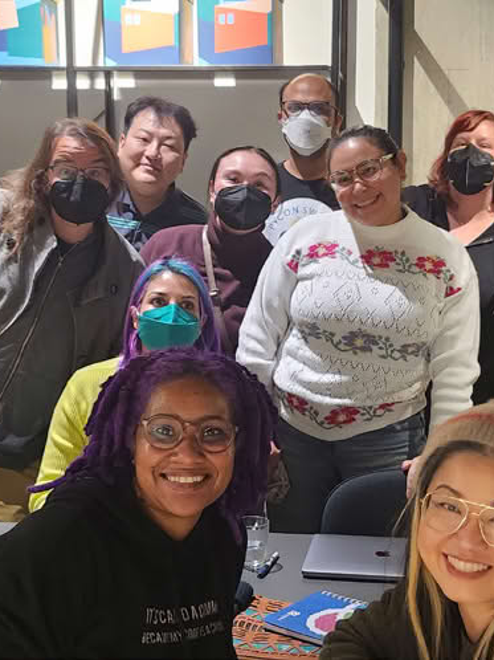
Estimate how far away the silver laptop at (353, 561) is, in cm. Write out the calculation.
Edge pixels: (305, 555), (405, 561)
Real size ≈ 23.1 cm
Size in pixels = √((405 − 305)² + (561 − 555)²) = 100 px
Focal length ≈ 880 px
Distance from the camera = focal length × real size / size in pixels = 880 × 23.1 / 100 = 203.3 cm
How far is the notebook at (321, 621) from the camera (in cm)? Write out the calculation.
Edge pixels: (263, 622), (366, 604)
Real size ≈ 20.8 cm
Size in pixels = √((366 − 263)² + (622 − 604)²) = 105 px
Distance from the camera = focal length × real size / size in pixels = 880 × 20.8 / 105 = 174.3 cm
